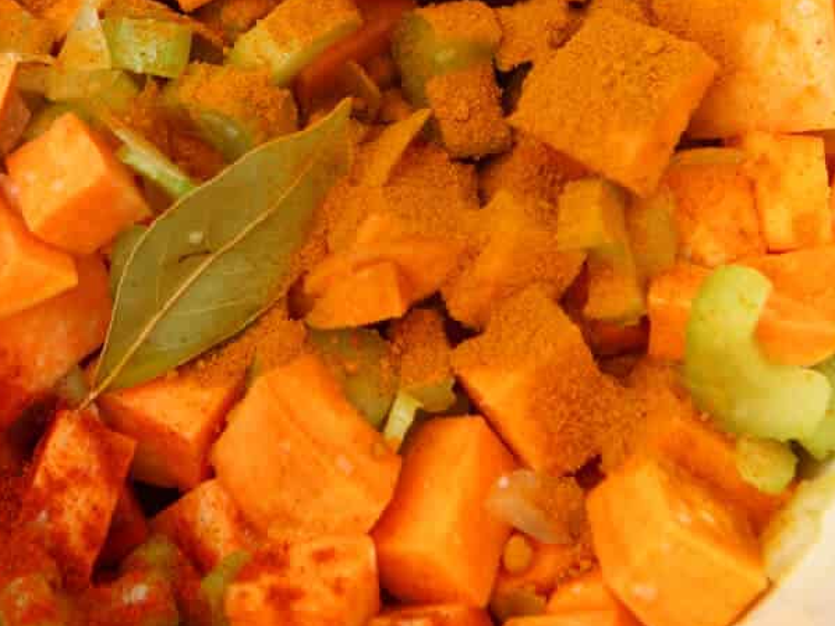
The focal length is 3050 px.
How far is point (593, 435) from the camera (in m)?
0.42
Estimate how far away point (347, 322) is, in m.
0.42
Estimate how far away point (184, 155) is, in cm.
44.5
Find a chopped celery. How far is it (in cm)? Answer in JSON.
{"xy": [747, 365], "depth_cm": 41.7}
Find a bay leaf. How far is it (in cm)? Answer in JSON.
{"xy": [218, 255], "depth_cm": 42.8}
